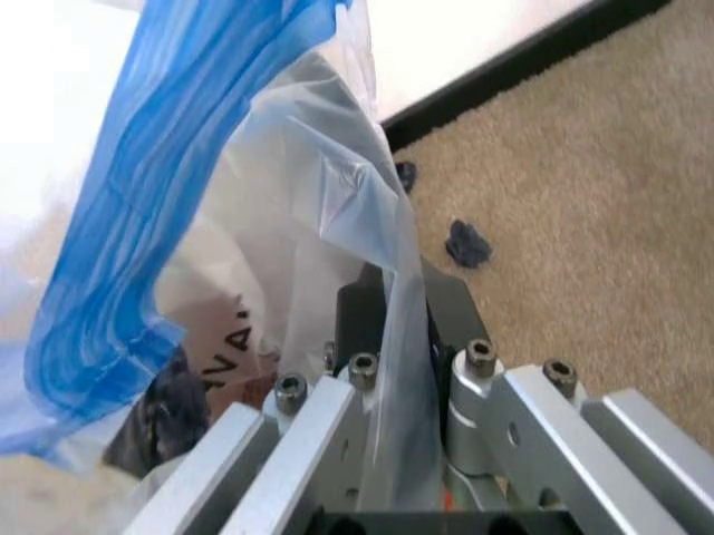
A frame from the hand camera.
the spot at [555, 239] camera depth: 16.4 inches
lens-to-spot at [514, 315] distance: 16.0 inches
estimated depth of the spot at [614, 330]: 14.2 inches
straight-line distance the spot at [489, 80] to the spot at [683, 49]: 8.5 inches
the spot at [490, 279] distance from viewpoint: 17.0 inches
